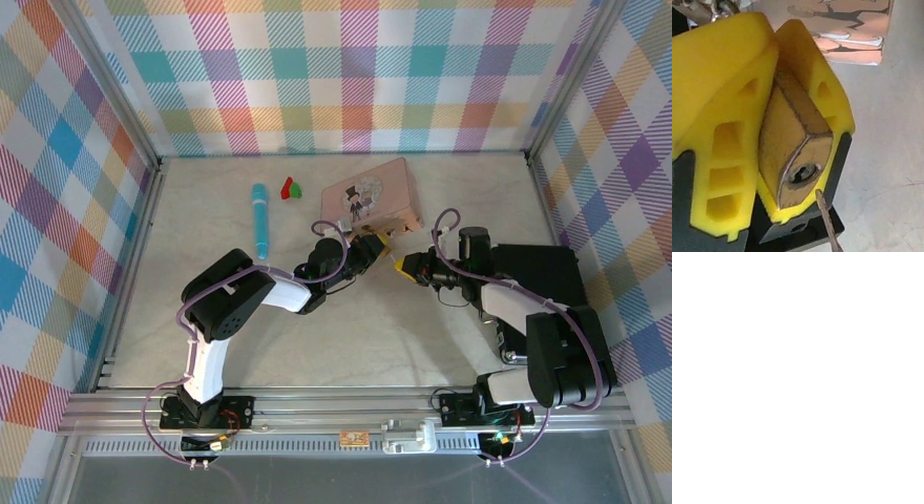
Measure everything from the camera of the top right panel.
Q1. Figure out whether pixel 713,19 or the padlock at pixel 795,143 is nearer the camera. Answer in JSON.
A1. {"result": "padlock at pixel 795,143"}

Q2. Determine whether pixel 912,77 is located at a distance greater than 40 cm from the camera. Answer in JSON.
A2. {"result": false}

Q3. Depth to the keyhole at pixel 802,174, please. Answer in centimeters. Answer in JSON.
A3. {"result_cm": 10.6}

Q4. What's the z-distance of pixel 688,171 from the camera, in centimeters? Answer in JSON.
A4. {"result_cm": 10.3}

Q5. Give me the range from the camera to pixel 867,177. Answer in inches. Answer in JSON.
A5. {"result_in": 12.0}

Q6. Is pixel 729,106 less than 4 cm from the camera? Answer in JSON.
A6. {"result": false}

